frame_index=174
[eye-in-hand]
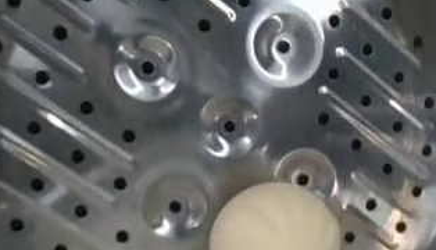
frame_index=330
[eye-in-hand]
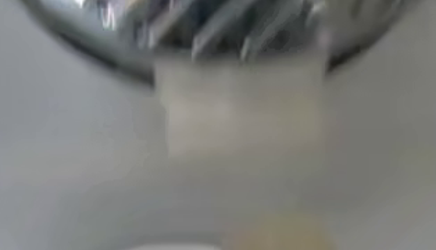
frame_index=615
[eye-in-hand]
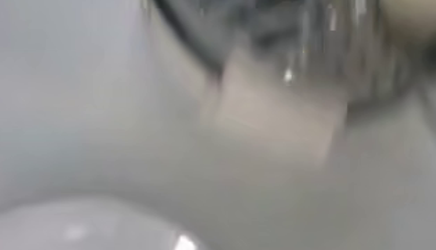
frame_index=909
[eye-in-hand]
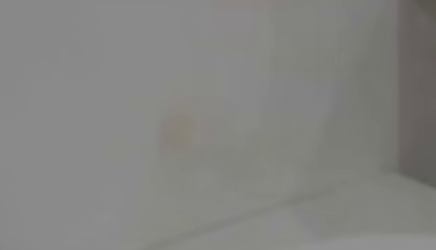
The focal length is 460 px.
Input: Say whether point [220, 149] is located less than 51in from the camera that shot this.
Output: Yes
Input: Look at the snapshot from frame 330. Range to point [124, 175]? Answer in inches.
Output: 16.2
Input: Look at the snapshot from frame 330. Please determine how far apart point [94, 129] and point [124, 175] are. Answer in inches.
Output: 1.9
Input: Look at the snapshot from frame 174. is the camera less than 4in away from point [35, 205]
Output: No
